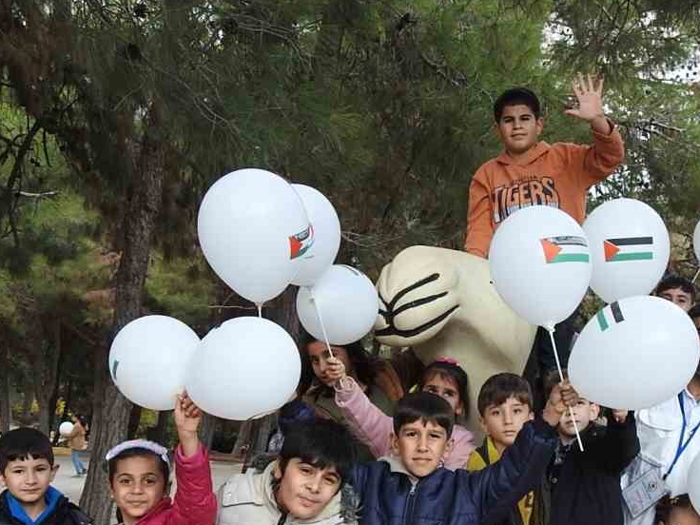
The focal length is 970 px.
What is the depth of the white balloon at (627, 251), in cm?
311.5
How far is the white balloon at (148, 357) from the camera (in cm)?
272.5
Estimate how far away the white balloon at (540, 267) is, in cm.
273.6
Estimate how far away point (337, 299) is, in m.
3.023
